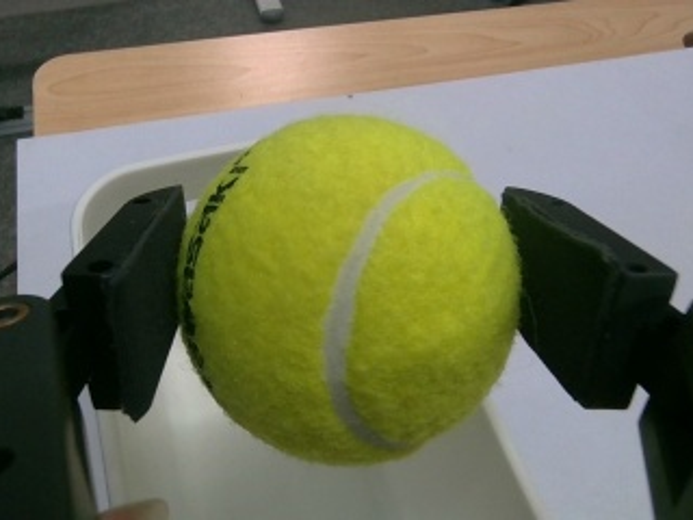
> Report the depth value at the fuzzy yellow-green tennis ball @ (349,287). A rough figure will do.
Roughly 6 cm.
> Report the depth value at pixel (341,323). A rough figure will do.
Roughly 6 cm.
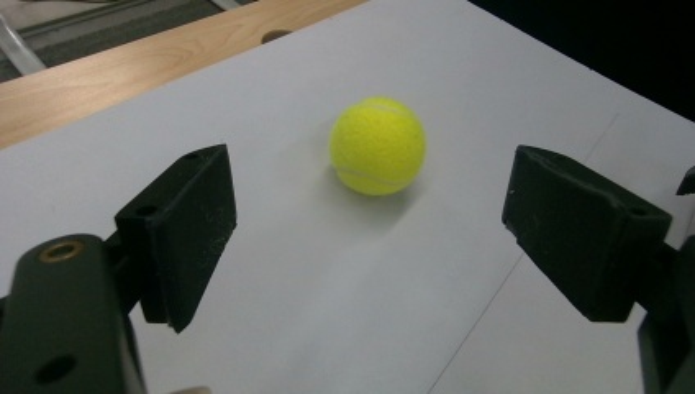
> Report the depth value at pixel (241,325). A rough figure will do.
Roughly 20 cm.
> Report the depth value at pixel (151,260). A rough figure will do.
Roughly 7 cm.
